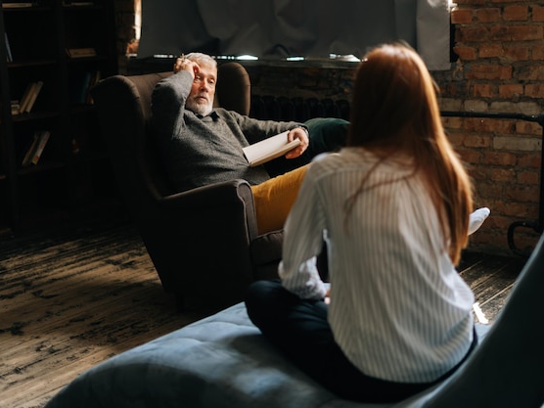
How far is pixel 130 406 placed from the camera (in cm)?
216

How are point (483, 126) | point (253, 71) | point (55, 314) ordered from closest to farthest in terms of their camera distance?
point (55, 314), point (483, 126), point (253, 71)

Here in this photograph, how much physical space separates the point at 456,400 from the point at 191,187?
2.03 meters

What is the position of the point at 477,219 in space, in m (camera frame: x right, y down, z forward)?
(0.59, 0.05, 2.48)

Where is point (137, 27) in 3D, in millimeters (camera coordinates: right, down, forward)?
(-866, -1134, 5576)

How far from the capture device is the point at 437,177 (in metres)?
1.78

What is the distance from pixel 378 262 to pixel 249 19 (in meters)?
3.50

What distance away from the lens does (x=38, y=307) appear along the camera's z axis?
12.3ft

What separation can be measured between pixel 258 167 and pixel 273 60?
1329 millimetres

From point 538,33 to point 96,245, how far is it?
255 centimetres

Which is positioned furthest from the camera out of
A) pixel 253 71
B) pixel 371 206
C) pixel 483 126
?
pixel 253 71

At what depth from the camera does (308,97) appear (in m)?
4.95

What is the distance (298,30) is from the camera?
4.81 m

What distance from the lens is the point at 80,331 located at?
3.46 metres

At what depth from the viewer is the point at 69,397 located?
7.48 feet

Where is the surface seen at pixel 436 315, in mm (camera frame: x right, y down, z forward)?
(345, 233, 1803)

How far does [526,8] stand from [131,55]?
2.58m

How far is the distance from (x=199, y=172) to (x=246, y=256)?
50cm

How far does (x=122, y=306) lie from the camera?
3.75 m

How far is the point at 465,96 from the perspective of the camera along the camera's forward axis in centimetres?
437

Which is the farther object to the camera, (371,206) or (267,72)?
(267,72)

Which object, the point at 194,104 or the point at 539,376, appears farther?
the point at 194,104
